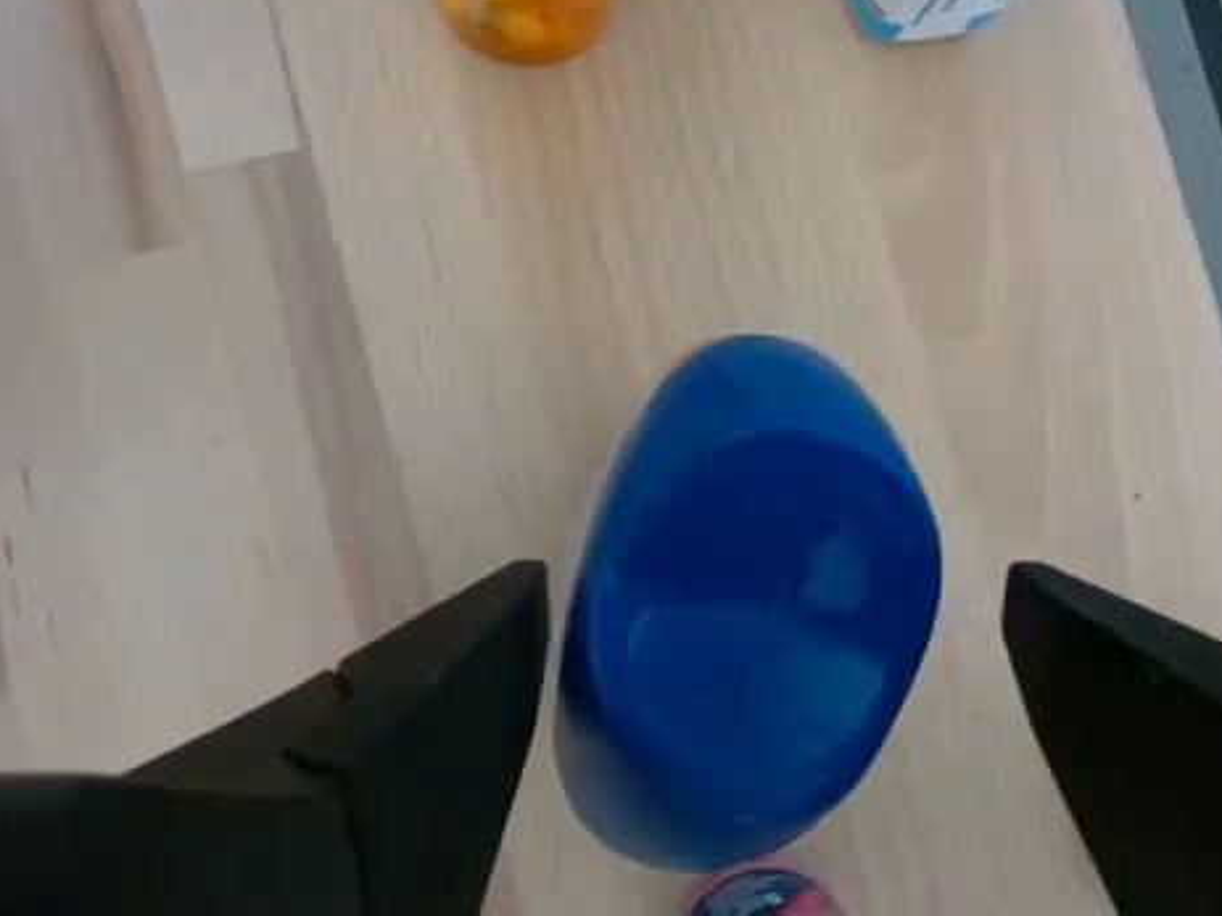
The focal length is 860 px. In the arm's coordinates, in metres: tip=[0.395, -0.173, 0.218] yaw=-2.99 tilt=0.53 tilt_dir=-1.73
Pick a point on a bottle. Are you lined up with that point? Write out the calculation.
Bottle: at (529, 14)
Going straight down, the gripper lands at: (787, 590)
Error right in the image ≈ -0.037 m
Error up in the image ≈ 0.113 m
Image right, in the arm's axes = (cos(yaw), sin(yaw)) = (cos(-2.99), sin(-2.99)) = (-0.989, -0.151)
Image up, in the arm's axes = (-sin(yaw), cos(yaw)) = (0.151, -0.989)
Move = error right · image right + error up · image up = -0.037 · (-0.989, -0.151) + 0.113 · (0.151, -0.989) = (0.054, -0.106) m
New position = tip + move = (0.395, -0.173) + (0.054, -0.106) = (0.449, -0.279) m
Distance to move = √(0.054² + (-0.106)²) = 0.119 m
Lined up (within 0.02 m)? 0.119 ≥ 0.02, so no
